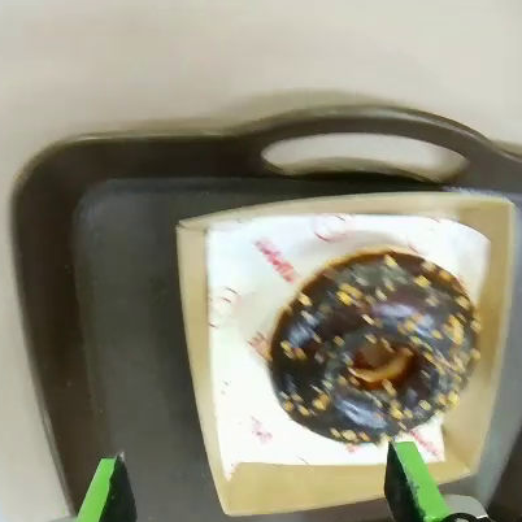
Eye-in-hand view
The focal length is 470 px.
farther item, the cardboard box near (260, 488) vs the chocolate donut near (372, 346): cardboard box
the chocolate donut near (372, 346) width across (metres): 0.090
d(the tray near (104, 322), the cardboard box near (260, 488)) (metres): 0.111
